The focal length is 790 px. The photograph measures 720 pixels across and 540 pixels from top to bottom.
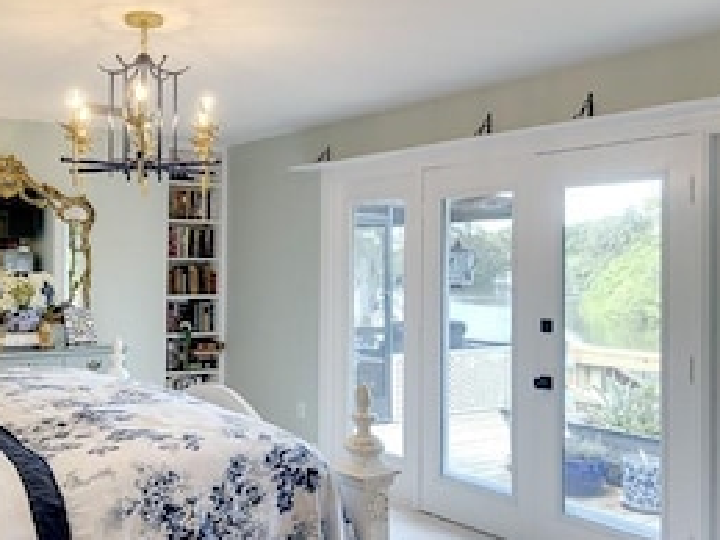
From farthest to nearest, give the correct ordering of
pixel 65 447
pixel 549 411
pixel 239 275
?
1. pixel 239 275
2. pixel 549 411
3. pixel 65 447

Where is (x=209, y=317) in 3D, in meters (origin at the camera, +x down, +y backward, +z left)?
(0.38, -6.19, 1.24)

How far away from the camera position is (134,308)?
5500mm

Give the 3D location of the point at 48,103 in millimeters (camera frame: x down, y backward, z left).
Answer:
(-981, -4391, 1845)

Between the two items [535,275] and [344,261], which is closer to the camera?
[535,275]

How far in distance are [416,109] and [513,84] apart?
68 cm

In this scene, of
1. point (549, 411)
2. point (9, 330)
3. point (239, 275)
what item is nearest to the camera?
point (549, 411)

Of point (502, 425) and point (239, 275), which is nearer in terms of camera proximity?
point (502, 425)

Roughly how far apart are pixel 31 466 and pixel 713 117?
2957 millimetres

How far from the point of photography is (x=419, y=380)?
15.5ft

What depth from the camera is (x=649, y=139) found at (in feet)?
12.1

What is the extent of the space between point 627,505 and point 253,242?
3.18 meters

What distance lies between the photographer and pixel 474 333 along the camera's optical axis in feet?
14.7

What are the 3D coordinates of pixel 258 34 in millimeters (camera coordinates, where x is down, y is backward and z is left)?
(-950, -3142, 423)

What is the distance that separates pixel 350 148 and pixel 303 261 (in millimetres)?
864

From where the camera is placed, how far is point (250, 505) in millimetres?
2354

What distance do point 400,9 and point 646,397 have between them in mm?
2057

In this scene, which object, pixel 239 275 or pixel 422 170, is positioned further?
pixel 239 275

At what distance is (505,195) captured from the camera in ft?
14.1

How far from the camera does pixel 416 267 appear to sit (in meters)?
4.72

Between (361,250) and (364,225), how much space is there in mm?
161

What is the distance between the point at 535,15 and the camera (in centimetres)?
310

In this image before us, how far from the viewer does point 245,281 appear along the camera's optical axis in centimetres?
602
